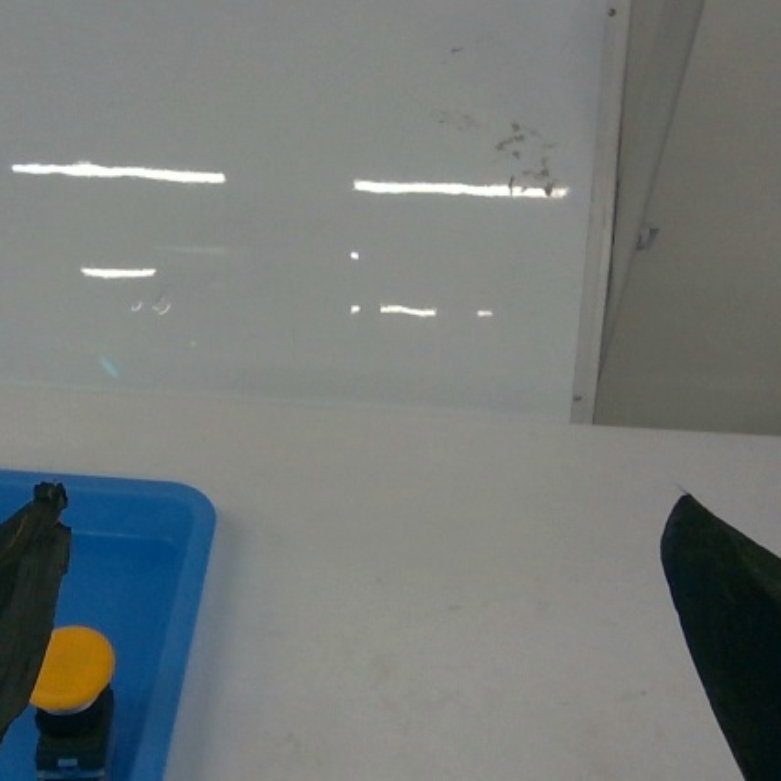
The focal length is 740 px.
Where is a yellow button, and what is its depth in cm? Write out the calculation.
Pixel: (75, 672)
Opposite edges: (62, 712), (90, 629)
Size in the image = sqrt((90 - 62)^2 + (712 - 629)^2) = 88 px
Real size: about 3.5 cm
Depth = focal length * real size / size in the image = 740 * 3.5 / 88 = 29.4 cm
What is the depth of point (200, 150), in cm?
60.8
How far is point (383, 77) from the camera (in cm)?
60.1
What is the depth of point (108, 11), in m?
0.584
